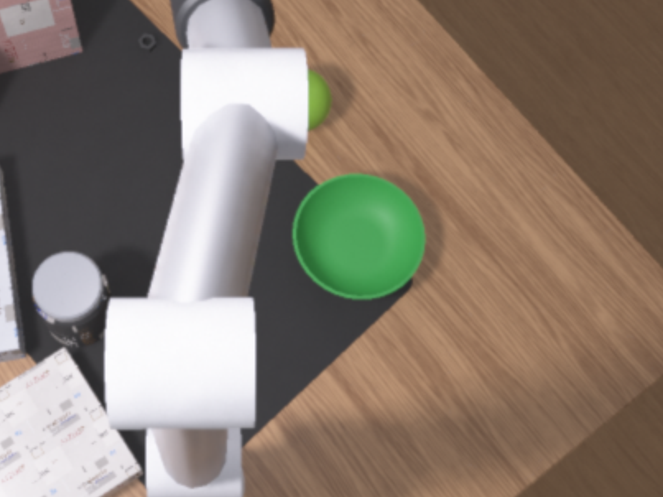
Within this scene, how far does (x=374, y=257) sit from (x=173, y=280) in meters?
0.573

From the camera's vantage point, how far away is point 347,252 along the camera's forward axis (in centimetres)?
109.4

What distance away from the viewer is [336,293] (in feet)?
3.454

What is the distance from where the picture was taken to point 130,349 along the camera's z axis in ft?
1.649

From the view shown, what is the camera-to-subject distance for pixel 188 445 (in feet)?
2.031

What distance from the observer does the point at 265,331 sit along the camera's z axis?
106.6cm

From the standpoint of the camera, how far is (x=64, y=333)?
989 mm

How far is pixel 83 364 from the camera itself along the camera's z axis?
103.9 cm

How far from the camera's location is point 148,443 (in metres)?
0.798

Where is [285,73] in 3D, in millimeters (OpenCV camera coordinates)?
(-25, -94, 603)

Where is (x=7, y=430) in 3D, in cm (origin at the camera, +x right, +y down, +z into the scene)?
(-28.7, 16.2, 98.4)

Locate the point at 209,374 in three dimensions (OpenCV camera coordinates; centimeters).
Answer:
(-5.5, 5.7, 50.5)

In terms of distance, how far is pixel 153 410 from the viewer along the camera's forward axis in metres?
0.509
